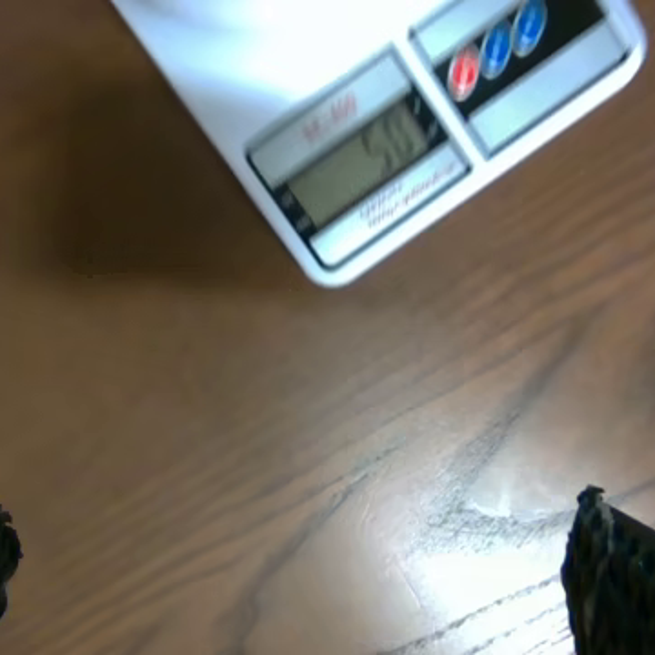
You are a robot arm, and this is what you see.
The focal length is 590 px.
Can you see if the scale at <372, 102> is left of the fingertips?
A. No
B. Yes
A

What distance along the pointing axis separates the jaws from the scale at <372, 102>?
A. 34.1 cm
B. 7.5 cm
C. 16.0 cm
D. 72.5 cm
C

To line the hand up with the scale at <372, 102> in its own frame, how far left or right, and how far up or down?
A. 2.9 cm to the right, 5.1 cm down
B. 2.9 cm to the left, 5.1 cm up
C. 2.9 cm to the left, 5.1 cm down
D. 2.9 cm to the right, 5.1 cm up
D

